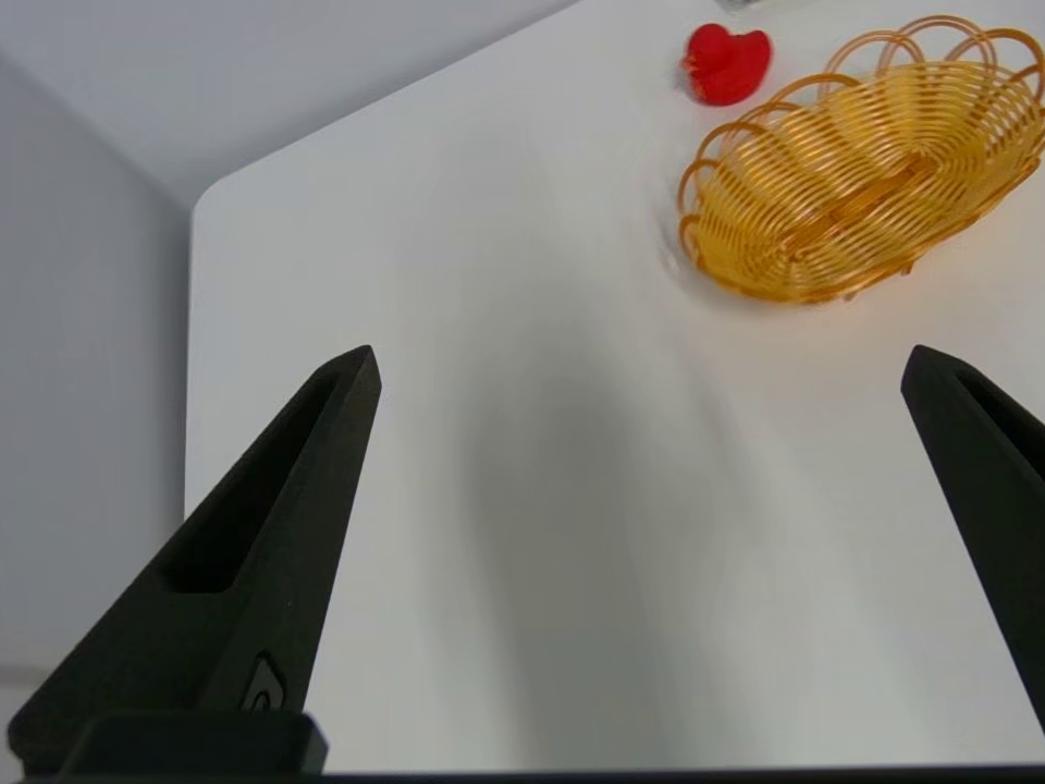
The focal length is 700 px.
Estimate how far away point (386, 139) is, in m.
0.501
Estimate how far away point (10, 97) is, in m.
0.432
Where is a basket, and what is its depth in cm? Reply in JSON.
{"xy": [869, 163], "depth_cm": 35.2}
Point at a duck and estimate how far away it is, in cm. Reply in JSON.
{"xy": [725, 63], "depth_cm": 39.9}
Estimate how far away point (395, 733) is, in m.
0.319
